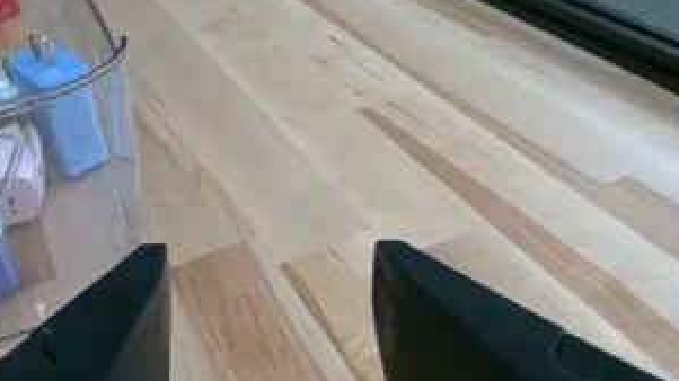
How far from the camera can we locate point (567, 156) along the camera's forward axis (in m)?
0.370

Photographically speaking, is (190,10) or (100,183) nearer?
(100,183)

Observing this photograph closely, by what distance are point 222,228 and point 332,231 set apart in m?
0.051

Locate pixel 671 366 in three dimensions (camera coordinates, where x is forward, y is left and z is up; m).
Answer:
(0.273, -0.109, -0.059)

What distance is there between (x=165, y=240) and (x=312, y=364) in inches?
3.90

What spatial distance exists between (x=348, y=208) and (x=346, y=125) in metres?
0.073

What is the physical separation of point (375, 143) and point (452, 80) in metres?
0.076

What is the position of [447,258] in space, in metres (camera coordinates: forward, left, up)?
(0.317, -0.043, -0.027)

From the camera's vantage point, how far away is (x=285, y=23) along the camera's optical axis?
0.521 meters

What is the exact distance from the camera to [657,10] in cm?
258.3

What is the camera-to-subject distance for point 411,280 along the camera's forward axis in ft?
0.310

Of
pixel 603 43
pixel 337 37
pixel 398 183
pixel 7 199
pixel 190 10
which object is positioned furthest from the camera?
pixel 190 10

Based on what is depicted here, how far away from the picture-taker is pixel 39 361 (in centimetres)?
6.6

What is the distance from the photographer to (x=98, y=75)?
0.240 metres

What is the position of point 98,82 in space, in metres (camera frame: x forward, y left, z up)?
(0.243, 0.084, 0.037)

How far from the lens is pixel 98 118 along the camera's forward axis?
10.00 inches

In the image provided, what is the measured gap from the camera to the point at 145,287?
0.086 metres

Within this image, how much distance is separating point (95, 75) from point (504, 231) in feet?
0.604

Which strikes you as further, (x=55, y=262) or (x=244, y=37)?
(x=244, y=37)

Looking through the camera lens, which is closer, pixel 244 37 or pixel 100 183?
pixel 100 183

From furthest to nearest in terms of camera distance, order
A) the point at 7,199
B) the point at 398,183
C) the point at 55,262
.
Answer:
the point at 398,183 > the point at 55,262 > the point at 7,199

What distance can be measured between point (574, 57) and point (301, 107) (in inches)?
6.27

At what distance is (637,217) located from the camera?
0.333 metres
